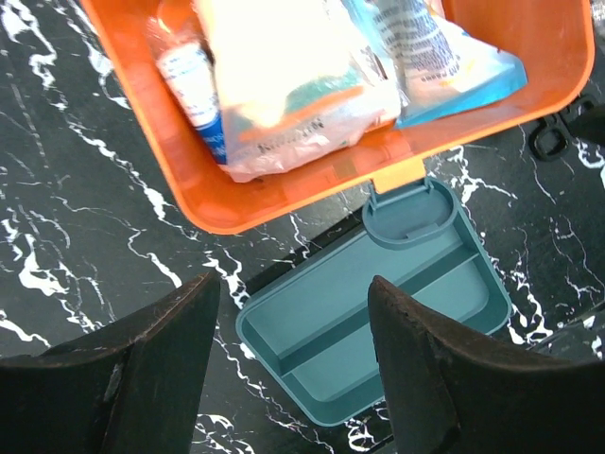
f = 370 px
Operator: Report the depth value at pixel 512,260. Answer in centimeters. Answer in JSON.
Robot: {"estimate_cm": 35.2}
Operator: Report the depth value at pixel 27,352. Answer in centimeters. Answer in JSON.
Robot: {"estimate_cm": 33.6}
Operator: Report the depth value at pixel 544,148. Answer in centimeters. Answer in JSON.
Robot: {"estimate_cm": 32.1}
Operator: Report the depth value at pixel 406,392. Answer in centimeters. Answer in JSON.
Robot: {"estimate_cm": 9.3}
Operator: Report the depth value at pixel 73,206. Answer in centimeters. Answer in JSON.
Robot: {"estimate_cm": 30.1}
Operator: Report the depth value at pixel 156,125. Answer in centimeters. Answer in JSON.
Robot: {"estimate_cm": 18.1}
